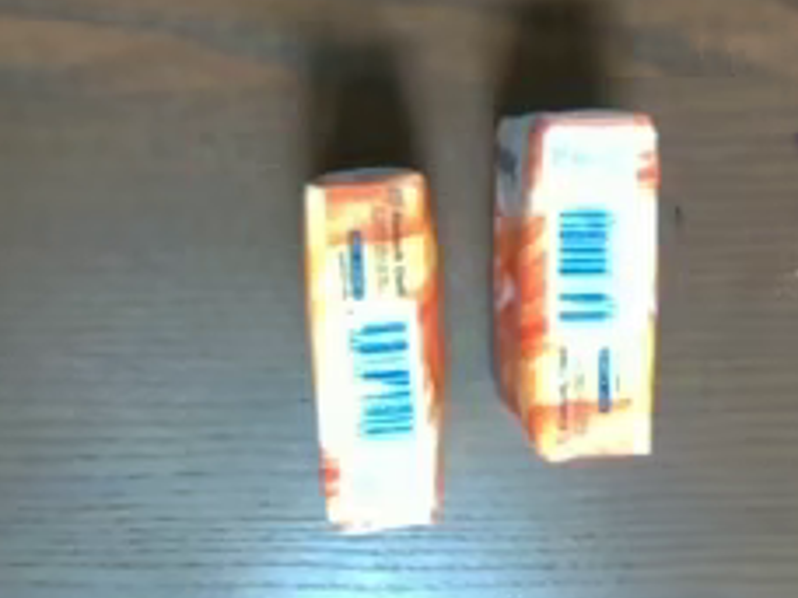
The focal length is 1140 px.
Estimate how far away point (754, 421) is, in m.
0.299
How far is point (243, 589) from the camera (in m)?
0.292
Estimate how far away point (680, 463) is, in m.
0.298
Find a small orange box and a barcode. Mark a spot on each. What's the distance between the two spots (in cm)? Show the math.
Small orange box: pixel (575, 155), depth ≈ 23.8 cm
Barcode: pixel (586, 225), depth ≈ 23.9 cm
Offset across the image ≈ 1.5 cm
Depth offset = 23.9 - 23.8 = 0.1 cm
Straight-line distance = √(offset across the image² + depth offset²) = √(1.5² + 0.1²) = 1.5 cm
